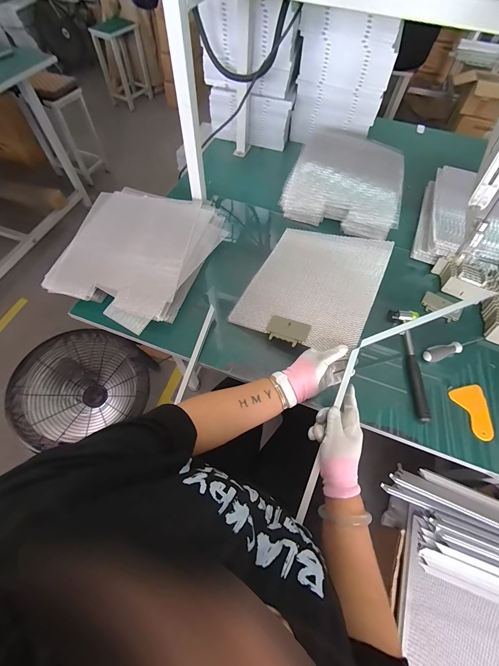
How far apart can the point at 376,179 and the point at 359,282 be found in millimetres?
593

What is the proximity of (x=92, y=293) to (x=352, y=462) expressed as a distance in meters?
0.606

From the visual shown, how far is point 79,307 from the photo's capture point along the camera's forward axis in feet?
2.065

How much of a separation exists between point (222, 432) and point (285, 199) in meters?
0.583

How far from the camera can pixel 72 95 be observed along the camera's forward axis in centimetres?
148.9

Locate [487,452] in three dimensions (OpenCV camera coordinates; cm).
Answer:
(56.9, 28.6, 66.6)

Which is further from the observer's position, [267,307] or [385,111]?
[385,111]

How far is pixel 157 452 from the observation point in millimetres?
334

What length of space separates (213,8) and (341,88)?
0.390 m

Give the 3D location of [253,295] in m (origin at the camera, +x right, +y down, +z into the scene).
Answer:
(0.010, -0.088, 0.653)

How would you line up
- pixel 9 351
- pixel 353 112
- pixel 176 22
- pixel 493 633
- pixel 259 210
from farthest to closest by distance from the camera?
pixel 9 351, pixel 259 210, pixel 353 112, pixel 493 633, pixel 176 22

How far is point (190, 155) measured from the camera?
2.150ft

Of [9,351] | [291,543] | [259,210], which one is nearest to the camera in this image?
[291,543]

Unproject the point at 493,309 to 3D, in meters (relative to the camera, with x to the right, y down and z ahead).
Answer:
(0.551, -0.054, 0.630)

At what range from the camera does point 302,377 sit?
1.617 ft

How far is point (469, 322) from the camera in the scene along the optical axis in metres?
0.651

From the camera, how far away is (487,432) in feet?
1.716

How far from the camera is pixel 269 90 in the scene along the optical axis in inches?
31.88

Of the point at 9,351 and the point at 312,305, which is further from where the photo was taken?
the point at 9,351

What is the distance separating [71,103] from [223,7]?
1306 millimetres

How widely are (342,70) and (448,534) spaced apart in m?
1.176

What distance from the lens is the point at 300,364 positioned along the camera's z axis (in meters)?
0.512

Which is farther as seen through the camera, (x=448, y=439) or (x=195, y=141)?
(x=448, y=439)
